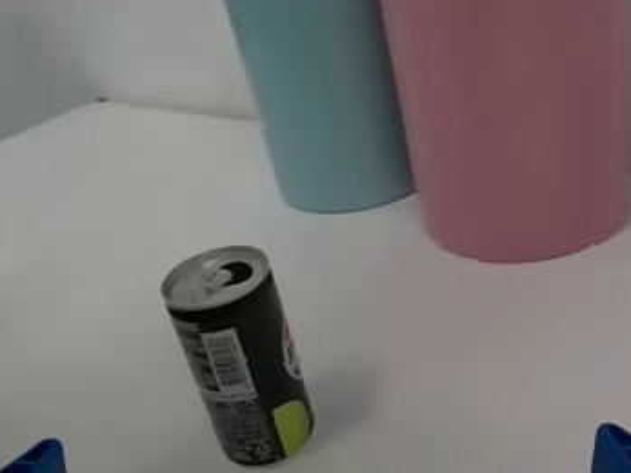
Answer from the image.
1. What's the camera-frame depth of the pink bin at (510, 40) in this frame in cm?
41.0 centimetres
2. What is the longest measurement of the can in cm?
11.3 centimetres
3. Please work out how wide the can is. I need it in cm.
4.9 centimetres
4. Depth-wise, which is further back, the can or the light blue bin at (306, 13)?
the light blue bin
